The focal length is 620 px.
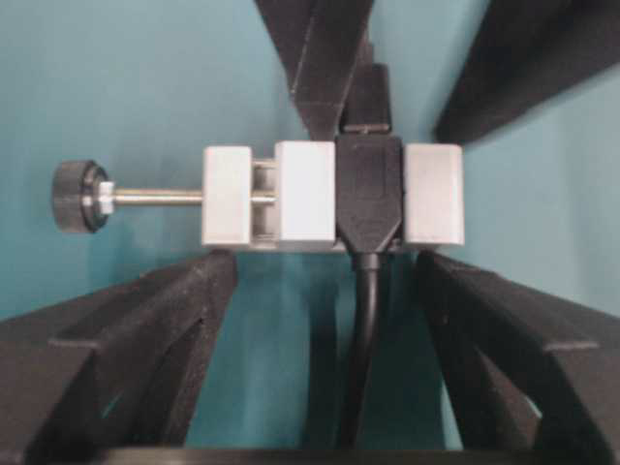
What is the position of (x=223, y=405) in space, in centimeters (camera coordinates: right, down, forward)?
(-1.9, 4.4, 15.5)

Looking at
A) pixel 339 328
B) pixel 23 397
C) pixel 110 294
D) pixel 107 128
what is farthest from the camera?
pixel 107 128

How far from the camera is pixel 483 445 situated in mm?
128

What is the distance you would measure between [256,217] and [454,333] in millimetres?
57

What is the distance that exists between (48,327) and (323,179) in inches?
3.15

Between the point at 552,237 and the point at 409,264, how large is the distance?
42 mm

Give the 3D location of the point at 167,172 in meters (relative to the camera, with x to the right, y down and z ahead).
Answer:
(-0.038, -0.016, 0.179)

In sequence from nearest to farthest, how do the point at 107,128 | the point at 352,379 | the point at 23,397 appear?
the point at 23,397 → the point at 352,379 → the point at 107,128

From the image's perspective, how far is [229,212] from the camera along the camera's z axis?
5.95 inches

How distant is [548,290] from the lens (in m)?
0.167

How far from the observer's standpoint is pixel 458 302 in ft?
0.432

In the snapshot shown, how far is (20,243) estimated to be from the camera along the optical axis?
17.0 centimetres

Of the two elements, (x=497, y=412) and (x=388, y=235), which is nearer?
(x=497, y=412)

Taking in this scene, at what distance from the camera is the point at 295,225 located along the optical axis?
147 millimetres

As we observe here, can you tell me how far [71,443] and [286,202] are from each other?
0.085 meters

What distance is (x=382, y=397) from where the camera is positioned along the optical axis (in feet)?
0.510

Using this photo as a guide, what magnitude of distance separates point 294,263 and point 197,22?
0.088 metres

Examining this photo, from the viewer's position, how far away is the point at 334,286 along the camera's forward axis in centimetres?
16.6

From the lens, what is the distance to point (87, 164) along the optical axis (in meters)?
0.152

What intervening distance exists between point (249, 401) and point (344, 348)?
0.091 feet

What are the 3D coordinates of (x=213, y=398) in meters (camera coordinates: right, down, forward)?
(-0.022, 0.043, 0.155)

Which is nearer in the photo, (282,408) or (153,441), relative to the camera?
(153,441)

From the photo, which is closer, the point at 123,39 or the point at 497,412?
the point at 497,412
